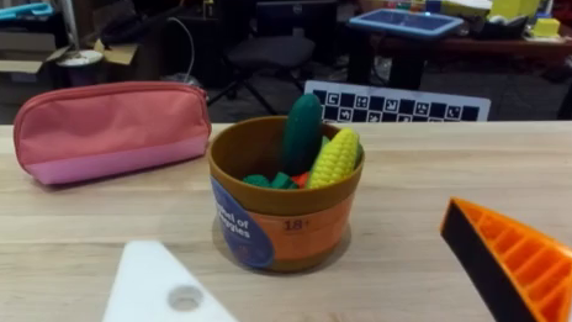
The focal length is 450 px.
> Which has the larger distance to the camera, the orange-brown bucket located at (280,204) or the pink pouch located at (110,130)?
The pink pouch lies farther out.
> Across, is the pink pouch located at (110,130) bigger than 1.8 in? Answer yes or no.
Yes
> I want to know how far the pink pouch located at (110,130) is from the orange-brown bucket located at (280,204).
They're about 278 mm apart.
